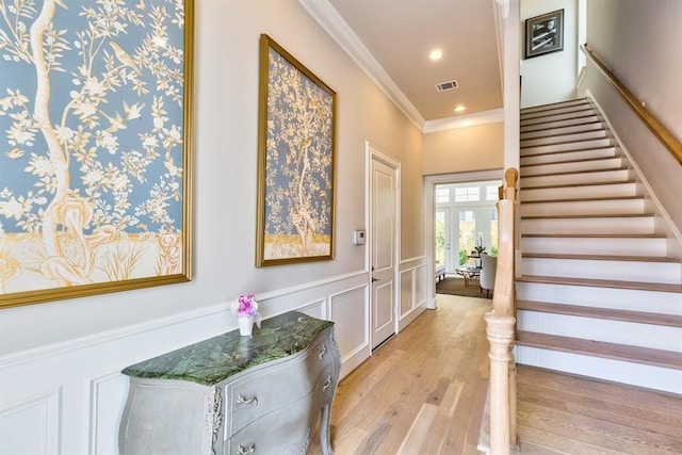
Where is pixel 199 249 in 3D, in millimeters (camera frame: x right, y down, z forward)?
(-684, 108, 1460)

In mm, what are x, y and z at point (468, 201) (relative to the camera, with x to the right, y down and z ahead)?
(3689, -741, 8727)

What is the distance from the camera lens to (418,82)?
3.50 metres

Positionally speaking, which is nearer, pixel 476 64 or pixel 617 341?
pixel 617 341

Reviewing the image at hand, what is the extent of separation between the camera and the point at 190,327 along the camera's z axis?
1405 mm

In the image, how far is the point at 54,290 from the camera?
99cm

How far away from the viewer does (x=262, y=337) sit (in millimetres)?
1495

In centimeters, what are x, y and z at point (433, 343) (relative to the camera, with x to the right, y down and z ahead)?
(107, 135, 351)

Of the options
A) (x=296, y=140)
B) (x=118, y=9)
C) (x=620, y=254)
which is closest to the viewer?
(x=118, y=9)

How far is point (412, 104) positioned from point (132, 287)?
392 cm

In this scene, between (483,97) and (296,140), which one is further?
(483,97)

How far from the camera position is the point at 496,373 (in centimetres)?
106

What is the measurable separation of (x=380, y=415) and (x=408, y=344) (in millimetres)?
1469

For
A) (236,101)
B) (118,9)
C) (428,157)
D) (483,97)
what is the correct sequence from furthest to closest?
(428,157), (483,97), (236,101), (118,9)

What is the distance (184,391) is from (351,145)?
7.50 ft

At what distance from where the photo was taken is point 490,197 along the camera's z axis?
27.7 ft

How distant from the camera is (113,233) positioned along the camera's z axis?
1.14 meters

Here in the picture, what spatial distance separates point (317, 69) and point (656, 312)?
119 inches

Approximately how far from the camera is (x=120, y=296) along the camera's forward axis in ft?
3.84

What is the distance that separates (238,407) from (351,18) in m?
2.77

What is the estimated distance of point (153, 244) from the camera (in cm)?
127

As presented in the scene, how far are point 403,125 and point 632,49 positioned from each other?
7.95 ft
